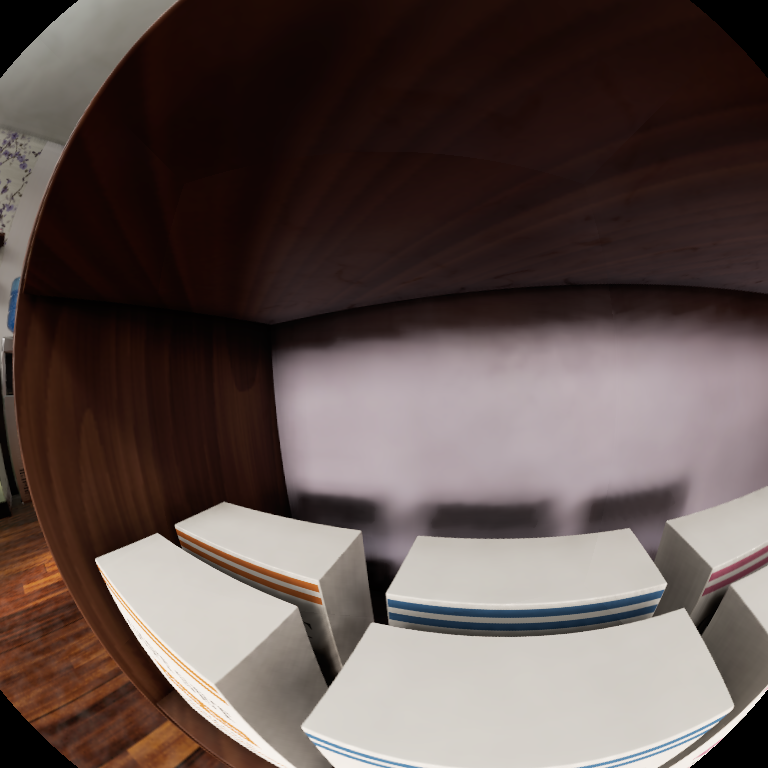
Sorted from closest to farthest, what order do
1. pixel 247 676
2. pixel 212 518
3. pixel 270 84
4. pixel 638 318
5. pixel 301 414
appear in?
pixel 270 84 → pixel 247 676 → pixel 212 518 → pixel 638 318 → pixel 301 414

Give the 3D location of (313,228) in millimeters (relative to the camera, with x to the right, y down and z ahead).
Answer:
(-33, -72, 121)

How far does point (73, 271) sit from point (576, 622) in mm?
298

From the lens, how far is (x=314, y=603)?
0.397 ft

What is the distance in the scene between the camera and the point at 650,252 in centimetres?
12.6

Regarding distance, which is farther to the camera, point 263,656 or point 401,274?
point 401,274

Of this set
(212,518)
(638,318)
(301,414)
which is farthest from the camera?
(301,414)

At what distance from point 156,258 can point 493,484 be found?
0.309 metres

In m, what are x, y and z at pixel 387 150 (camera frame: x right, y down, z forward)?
(0.001, -0.073, 0.072)

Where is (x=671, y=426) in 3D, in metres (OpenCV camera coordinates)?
(0.282, 0.042, 0.190)

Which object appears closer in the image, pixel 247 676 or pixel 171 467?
pixel 247 676

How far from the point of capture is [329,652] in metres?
0.122

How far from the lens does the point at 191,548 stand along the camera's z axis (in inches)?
6.14

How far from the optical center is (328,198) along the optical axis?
0.098m

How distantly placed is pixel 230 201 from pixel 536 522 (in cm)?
33.1

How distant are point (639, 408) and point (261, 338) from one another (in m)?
0.403

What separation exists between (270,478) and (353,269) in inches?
9.87

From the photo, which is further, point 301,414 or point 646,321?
point 301,414

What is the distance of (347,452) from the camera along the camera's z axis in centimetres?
30.5

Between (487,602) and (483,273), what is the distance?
0.676 feet

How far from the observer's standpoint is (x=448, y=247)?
154 millimetres

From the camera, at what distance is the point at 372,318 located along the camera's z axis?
11.33 inches

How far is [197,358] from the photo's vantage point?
0.230 metres
